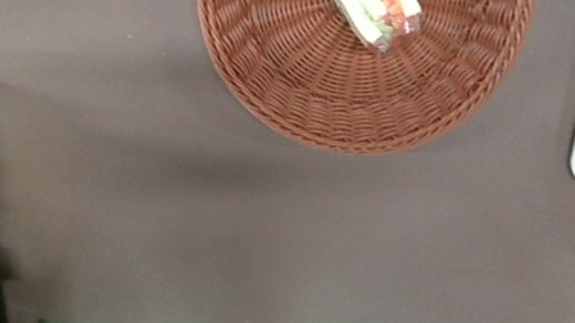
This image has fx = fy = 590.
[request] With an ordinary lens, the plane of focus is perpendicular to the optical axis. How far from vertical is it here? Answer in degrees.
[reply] 67°
